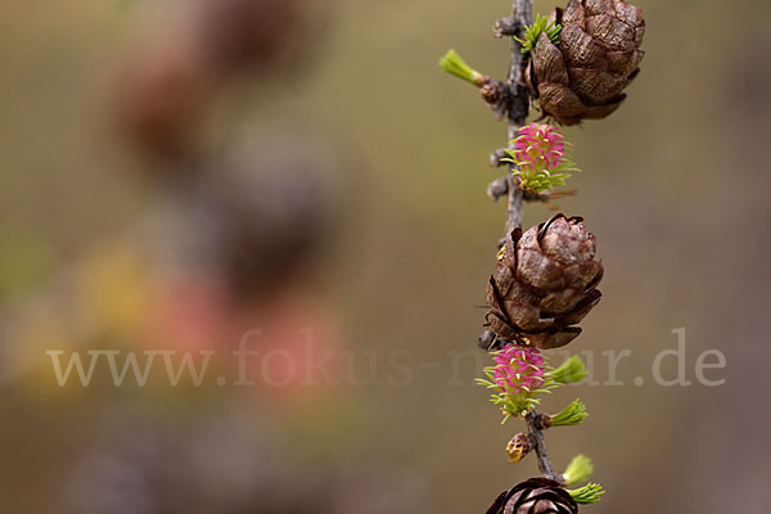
The camera depth at the point at (576, 292) is 21.8 cm.
The image puts the pink larch flower @ (540, 158) at a depth of 23.4 cm.
A string stretched from the pink larch flower @ (540, 158) to the mature larch cone @ (544, 283) would measure 3.1 cm.
The camera sees the mature larch cone @ (544, 283) at a depth of 21.6 cm.
Measured point to point, the point at (613, 95) and the small bud on branch @ (461, 68) are 3.5 cm apart.
Measured in 3D, the distance from the point at (513, 108) to the point at (576, 292) is 4.8 cm.
